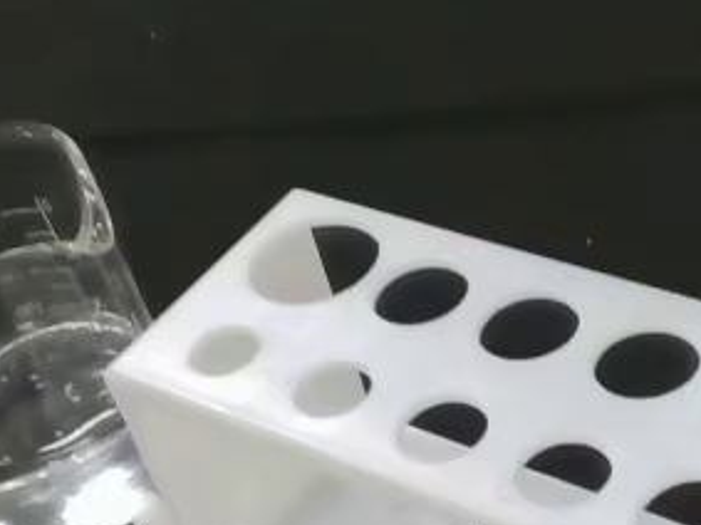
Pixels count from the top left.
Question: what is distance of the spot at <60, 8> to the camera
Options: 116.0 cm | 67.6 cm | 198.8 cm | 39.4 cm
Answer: 67.6 cm

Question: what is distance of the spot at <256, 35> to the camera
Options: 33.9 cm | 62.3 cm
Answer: 62.3 cm

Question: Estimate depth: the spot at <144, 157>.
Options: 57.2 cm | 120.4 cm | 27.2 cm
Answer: 57.2 cm

